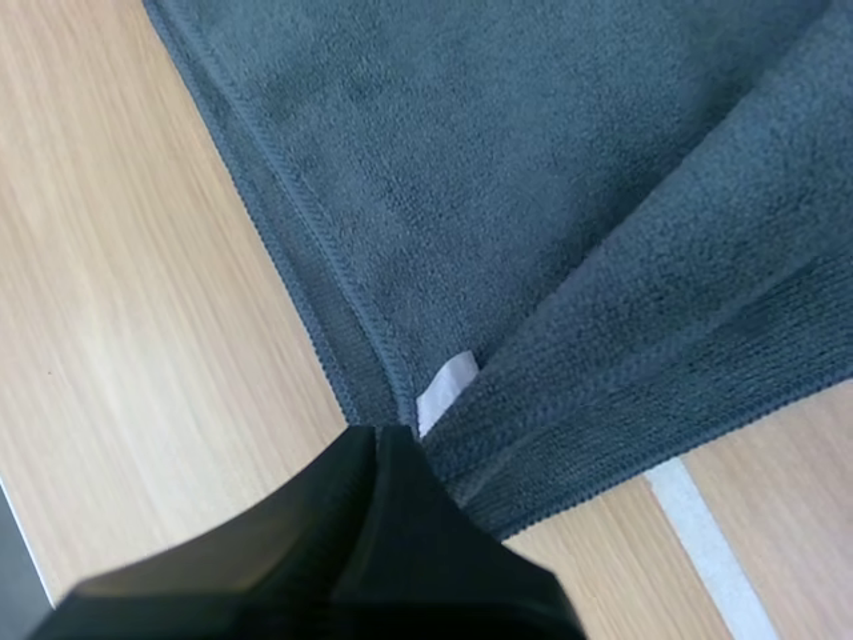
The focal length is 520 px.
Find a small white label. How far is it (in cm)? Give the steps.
Location: (443, 387)
Edge pixels: (417, 421), (472, 355)
Span in pixels = sqrt((472 - 417)^2 + (421 - 355)^2) = 86 px
Real span ≈ 2.8 cm
Distance = focal length * real span / span in pixels = 520 * 2.8 / 86 = 16.9 cm
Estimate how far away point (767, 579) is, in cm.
15.3
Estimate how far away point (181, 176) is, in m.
0.18
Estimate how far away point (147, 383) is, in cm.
18.9
